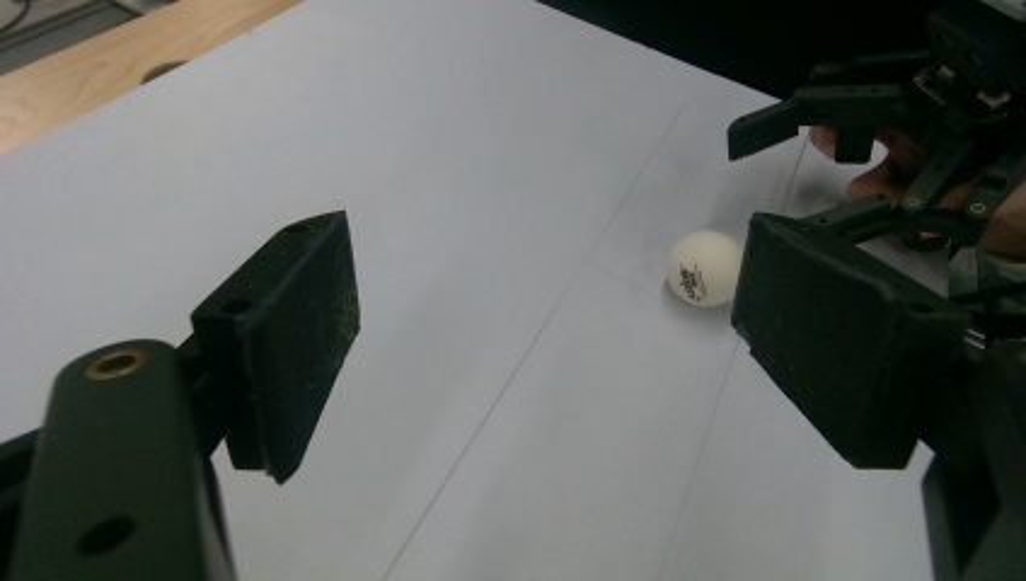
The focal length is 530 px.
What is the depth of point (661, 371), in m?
0.263
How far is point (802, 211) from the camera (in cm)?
35.2
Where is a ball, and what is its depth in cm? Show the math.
Position in the image: (702, 269)
Edge pixels: (696, 303), (711, 232)
Size in pixels = sqrt((711 - 696)^2 + (303 - 232)^2) = 73 px
Physical size: about 3.8 cm
Distance from the camera = focal length * physical size / size in pixels = 530 * 3.8 / 73 = 27.6 cm
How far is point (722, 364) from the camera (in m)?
0.270
